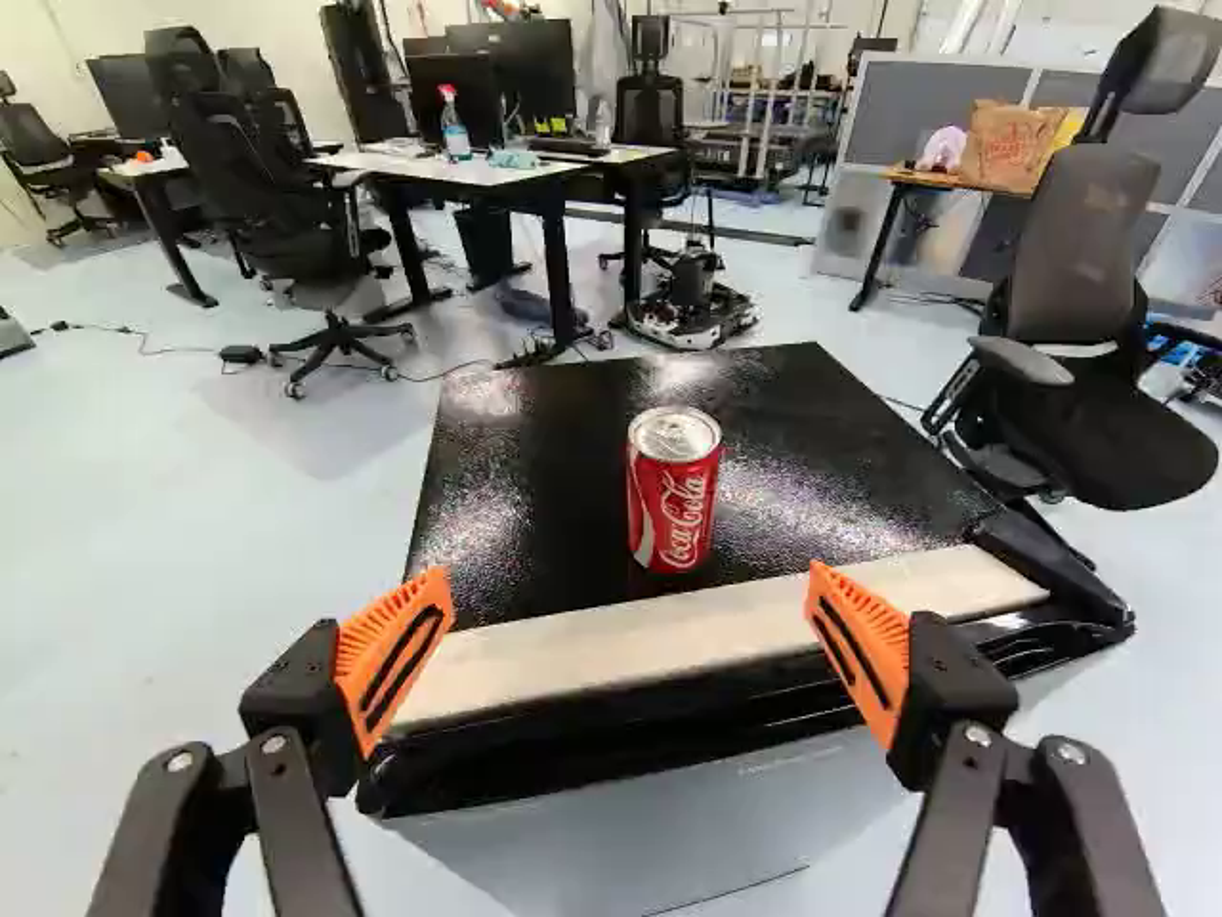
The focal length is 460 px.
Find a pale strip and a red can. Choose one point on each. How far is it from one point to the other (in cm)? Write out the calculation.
Pale strip: at (743, 621), depth ≈ 28.6 cm
Red can: at (676, 497), depth ≈ 26.6 cm
Difference in the image plane ≈ 9.0 cm
Depth difference = 28.6 − 26.6 = 2.0 cm
Straight-line distance = √(difference in the image plane² + depth difference²) = √(9.0² + 2.0²) = 9.2 cm
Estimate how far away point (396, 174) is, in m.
1.586
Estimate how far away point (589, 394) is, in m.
0.492
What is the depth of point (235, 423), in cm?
183.8
